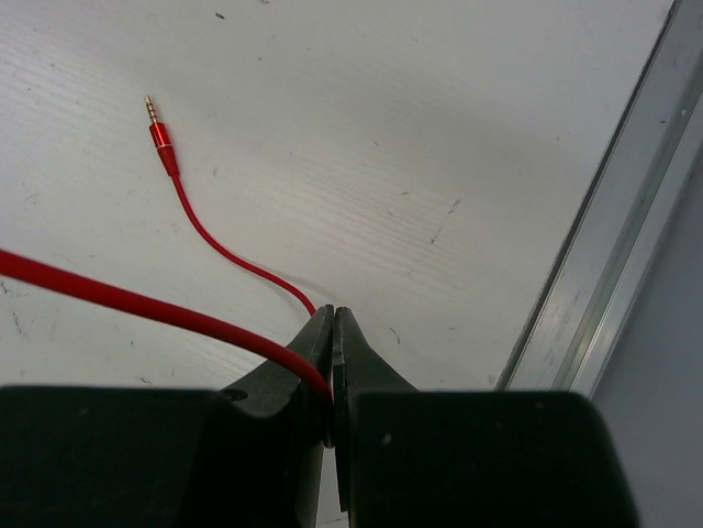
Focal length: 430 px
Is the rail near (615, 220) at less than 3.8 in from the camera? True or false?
False
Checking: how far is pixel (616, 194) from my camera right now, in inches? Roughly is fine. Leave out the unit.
8
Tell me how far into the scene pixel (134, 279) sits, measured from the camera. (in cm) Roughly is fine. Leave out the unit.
20
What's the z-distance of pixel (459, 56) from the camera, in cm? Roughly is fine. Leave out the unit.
20
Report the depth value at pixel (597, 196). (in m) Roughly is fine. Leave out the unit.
0.21
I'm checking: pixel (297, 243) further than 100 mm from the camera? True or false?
True
